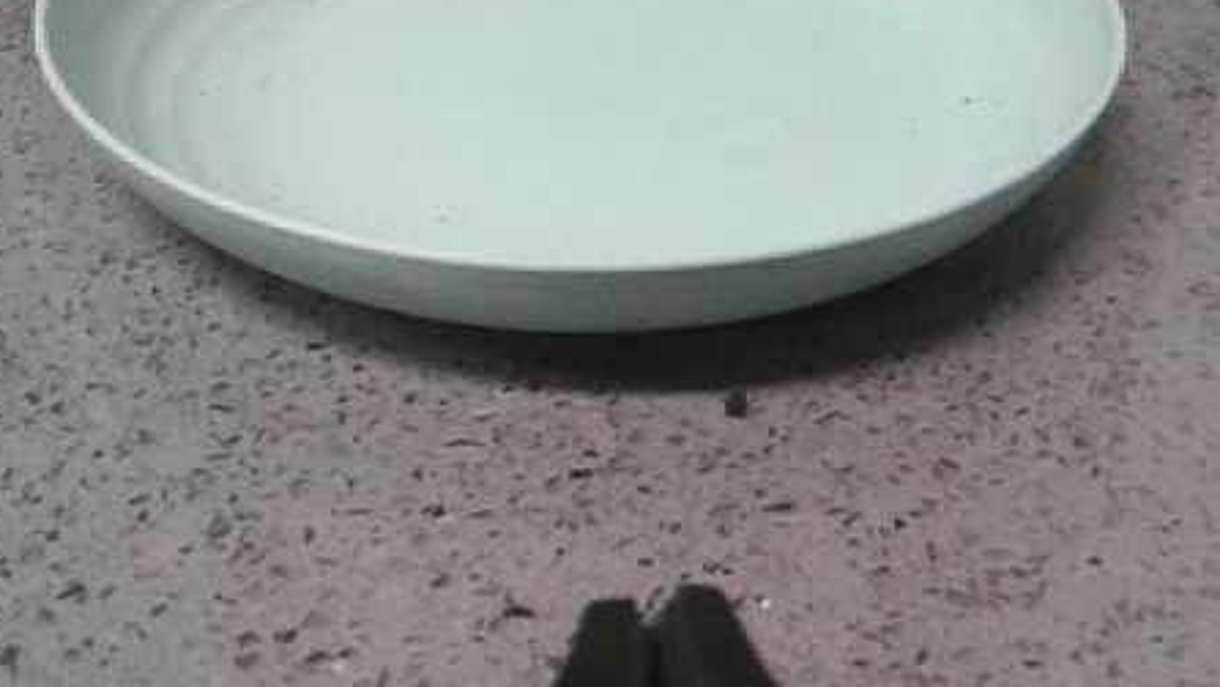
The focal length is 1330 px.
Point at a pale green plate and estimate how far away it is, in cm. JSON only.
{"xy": [499, 64], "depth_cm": 27.9}
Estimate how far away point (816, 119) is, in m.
0.266
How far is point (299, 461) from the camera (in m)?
0.191
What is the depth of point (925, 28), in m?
0.294
